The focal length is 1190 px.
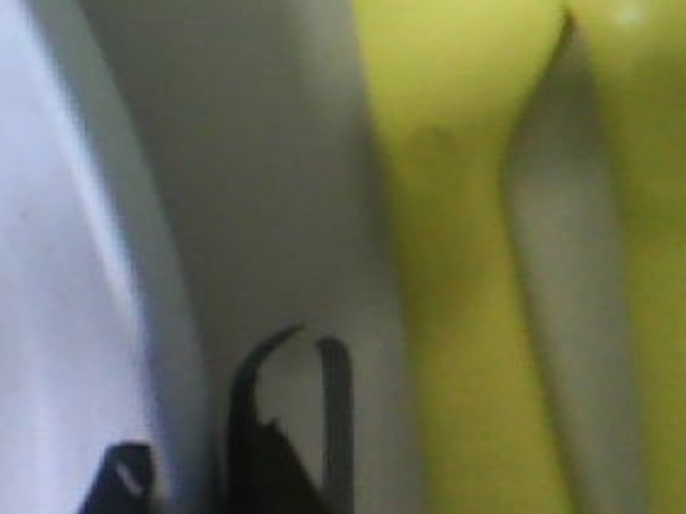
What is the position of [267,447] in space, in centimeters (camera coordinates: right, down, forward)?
(-0.7, 1.7, 10.9)

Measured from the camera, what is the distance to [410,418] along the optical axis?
13.1cm

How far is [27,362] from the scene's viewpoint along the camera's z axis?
0.133 m

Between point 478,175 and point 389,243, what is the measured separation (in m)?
0.013

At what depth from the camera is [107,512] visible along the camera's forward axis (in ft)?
0.314

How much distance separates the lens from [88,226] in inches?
4.78

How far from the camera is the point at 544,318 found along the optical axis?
12.2 cm

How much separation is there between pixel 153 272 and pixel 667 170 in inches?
1.90

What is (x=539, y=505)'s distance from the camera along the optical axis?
125mm

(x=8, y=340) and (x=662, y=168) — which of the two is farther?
(x=8, y=340)

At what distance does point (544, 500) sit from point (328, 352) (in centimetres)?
2.7

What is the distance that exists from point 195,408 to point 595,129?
0.046 metres

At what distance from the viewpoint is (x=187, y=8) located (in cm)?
13.3

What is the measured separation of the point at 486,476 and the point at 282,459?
0.091ft

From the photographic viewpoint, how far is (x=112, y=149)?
12.4 cm

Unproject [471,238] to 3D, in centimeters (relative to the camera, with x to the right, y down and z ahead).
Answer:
(1.3, -0.2, 12.3)

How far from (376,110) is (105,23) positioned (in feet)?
0.119

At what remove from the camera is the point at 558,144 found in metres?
0.118

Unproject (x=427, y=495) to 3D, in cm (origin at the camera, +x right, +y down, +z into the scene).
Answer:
(0.9, 2.5, 13.0)
